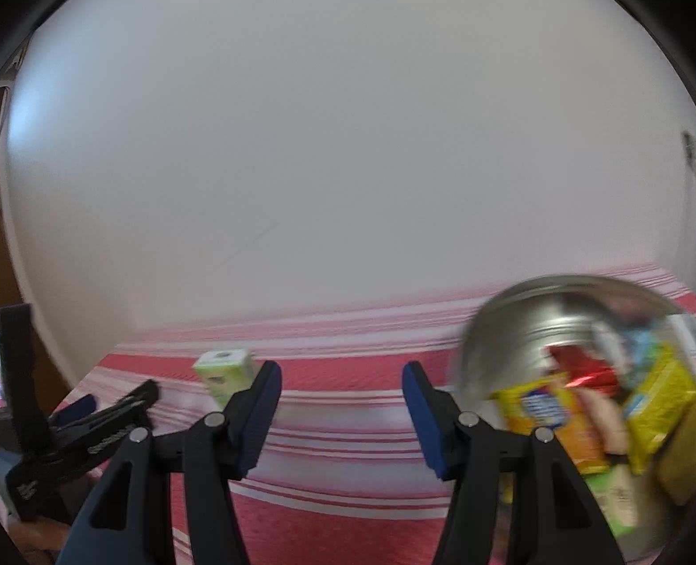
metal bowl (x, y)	x=524, y=323
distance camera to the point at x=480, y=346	0.22 m
